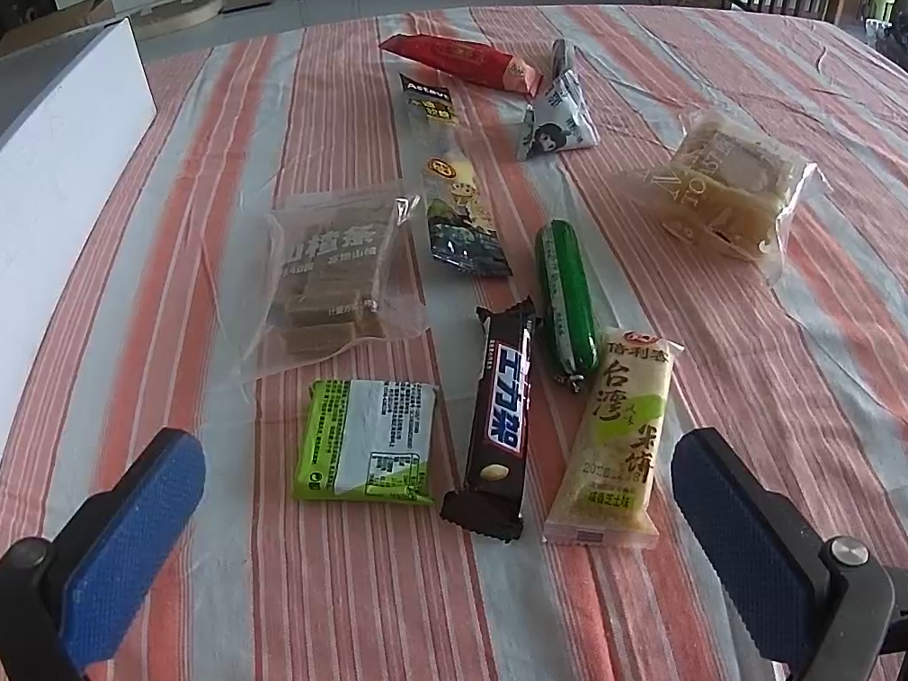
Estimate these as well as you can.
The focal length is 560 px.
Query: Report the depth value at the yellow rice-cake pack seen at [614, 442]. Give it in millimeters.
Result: 195 mm.
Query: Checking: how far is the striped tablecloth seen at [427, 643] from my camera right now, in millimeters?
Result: 159 mm.
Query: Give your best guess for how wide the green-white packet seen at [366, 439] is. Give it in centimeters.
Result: 5.0 cm.
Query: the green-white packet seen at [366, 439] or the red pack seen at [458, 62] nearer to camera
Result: The green-white packet.
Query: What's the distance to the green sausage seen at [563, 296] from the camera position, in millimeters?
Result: 242 mm.
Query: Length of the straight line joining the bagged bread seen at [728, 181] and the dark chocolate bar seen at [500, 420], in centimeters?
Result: 17.6 cm.
